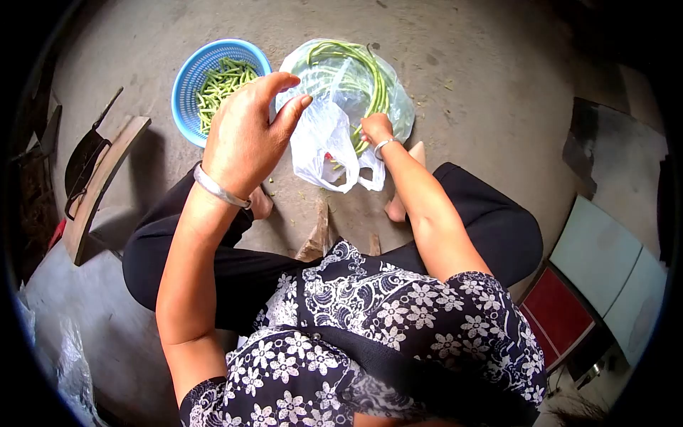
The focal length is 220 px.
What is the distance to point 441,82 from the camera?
0.527 metres

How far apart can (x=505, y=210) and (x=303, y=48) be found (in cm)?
56.9

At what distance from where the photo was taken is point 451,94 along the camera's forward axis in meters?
0.554

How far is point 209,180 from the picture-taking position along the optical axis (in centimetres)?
13.8

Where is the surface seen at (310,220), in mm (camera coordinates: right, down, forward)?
(-89, 27, 671)

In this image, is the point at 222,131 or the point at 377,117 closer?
the point at 222,131

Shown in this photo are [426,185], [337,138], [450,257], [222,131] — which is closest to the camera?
[222,131]

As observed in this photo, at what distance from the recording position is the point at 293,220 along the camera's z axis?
0.663 m

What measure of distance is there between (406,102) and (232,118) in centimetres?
48.2

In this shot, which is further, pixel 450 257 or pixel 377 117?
pixel 377 117

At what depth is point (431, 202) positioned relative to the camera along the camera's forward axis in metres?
0.291

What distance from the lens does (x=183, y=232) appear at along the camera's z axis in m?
0.143

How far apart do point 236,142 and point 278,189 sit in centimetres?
48.8

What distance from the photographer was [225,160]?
0.450ft

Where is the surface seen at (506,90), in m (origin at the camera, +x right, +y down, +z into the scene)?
(0.621, -0.450, 0.541)

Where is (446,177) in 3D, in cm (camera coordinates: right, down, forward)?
(24.5, -7.8, 45.6)

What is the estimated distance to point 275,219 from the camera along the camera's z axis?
2.144 feet

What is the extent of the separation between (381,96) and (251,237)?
568mm

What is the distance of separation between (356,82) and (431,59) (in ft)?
0.869

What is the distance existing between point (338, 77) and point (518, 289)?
171.4cm

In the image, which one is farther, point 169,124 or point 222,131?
point 169,124

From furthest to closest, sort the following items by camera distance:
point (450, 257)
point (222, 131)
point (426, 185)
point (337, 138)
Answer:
1. point (337, 138)
2. point (426, 185)
3. point (450, 257)
4. point (222, 131)

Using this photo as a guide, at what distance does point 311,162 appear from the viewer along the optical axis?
0.410 meters
